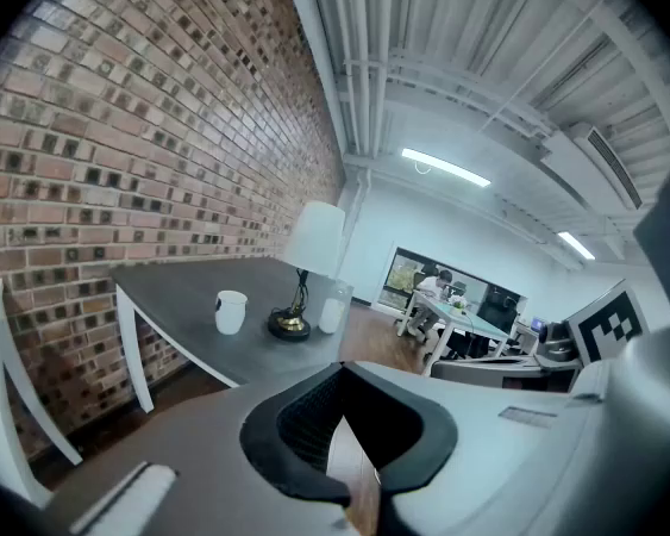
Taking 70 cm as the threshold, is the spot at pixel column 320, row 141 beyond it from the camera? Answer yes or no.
Yes.
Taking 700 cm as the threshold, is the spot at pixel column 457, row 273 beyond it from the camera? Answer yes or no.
No.
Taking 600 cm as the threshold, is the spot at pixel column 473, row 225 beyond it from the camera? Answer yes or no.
No.
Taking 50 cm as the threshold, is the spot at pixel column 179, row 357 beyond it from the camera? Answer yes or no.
Yes.
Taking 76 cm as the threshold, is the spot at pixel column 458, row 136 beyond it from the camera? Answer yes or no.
Yes.
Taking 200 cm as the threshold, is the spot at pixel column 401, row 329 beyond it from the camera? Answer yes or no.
Yes.
